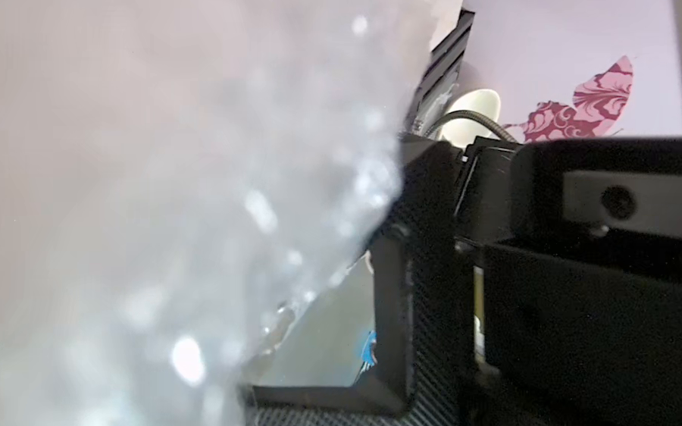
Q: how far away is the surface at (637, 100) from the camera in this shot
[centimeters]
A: about 68.5 centimeters
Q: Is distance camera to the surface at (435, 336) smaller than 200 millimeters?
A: yes
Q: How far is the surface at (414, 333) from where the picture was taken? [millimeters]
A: about 116 millimeters
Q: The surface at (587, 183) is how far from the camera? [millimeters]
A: about 114 millimeters
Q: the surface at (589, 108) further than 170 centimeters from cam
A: no
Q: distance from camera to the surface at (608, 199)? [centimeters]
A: about 11.4 centimeters
